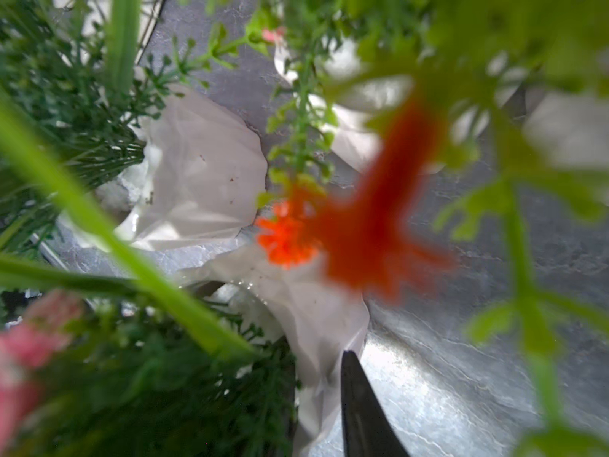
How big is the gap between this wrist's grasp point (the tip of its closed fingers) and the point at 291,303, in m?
0.024

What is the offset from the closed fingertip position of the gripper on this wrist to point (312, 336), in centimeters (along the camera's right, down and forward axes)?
(-0.2, -1.1, 0.1)

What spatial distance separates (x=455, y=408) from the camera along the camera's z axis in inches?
5.45

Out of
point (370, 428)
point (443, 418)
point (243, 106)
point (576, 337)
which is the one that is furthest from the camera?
point (243, 106)

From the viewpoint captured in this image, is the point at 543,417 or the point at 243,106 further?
the point at 243,106

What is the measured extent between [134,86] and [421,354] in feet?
0.576

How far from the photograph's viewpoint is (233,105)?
7.47 inches

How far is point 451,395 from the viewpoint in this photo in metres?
0.139

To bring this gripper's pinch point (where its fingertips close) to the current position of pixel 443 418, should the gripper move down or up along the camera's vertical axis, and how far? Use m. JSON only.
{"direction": "down", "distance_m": 0.050}

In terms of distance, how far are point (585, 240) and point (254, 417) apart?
0.159 meters

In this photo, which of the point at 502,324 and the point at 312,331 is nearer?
the point at 312,331

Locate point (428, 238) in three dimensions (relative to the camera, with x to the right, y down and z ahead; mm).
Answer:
(70, 5, 142)

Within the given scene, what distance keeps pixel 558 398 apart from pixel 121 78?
221mm

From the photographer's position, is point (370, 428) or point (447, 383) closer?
point (370, 428)

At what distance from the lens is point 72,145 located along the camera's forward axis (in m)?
0.091

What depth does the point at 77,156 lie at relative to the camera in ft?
0.315

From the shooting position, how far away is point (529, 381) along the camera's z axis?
0.125 m

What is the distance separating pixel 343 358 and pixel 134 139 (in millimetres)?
119

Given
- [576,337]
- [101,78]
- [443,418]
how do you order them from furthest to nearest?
[443,418]
[576,337]
[101,78]

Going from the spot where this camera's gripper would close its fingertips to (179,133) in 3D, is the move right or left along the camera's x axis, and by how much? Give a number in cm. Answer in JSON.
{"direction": "left", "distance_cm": 6.2}

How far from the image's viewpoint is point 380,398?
0.504 ft

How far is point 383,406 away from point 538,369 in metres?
0.082

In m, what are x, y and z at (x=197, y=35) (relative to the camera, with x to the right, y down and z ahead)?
(-0.082, -0.140, 0.199)

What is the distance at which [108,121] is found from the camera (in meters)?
0.095

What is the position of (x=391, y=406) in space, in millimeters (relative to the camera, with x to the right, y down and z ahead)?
(52, 98, 151)

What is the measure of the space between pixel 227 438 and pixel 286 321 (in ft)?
0.113

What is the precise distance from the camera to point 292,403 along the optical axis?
80 mm
